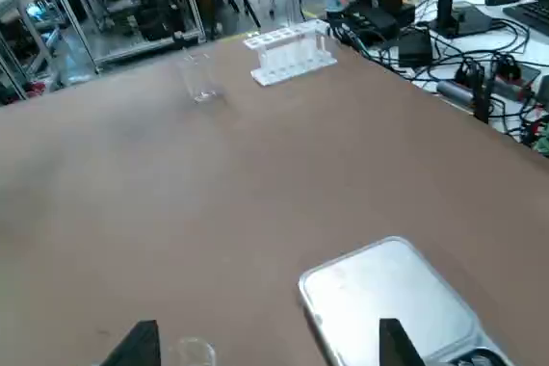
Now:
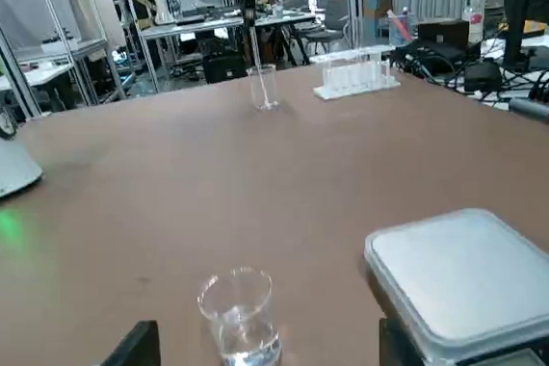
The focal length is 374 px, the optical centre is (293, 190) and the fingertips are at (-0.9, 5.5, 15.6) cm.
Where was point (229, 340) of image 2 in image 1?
out of view
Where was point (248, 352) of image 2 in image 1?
out of view
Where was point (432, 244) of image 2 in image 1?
[358, 280]
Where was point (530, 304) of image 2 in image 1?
[429, 340]
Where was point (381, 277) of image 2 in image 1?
[314, 319]
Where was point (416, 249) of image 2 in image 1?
[344, 288]
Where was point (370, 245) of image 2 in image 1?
[303, 285]
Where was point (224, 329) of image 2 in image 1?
out of view
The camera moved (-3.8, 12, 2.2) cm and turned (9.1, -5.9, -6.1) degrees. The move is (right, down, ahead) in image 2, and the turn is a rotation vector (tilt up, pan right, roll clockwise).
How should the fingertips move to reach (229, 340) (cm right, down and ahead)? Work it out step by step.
Same point in image 1: out of view, so can't triangulate
Estimated depth ≈ 29.2 cm
Right of the camera = (x - centre x) × depth / focal length = (229 - 293) × 29.2 / 374 = -5.0 cm
Down from the camera = (y - centre y) × depth / focal length = (340 - 190) × 29.2 / 374 = 11.7 cm
From the fingertips = (right, down, depth) - fingertips = (-5.0, 11.7, 29.2) - (-0.9, 5.5, 15.6) = (-4.1, 6.2, 13.6) cm
Between the fingers? no
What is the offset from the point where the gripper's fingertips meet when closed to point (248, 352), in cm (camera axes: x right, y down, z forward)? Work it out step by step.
Same point in image 1: out of view, so can't triangulate
Estimated depth ≈ 29.4 cm
Right of the camera ≈ -3.6 cm
Down from the camera ≈ 12.9 cm
From the fingertips = (right, down, depth) - fingertips = (-3.6, 12.9, 29.4) - (-0.9, 5.5, 15.6) = (-2.7, 7.4, 13.8) cm
Between the fingers? no
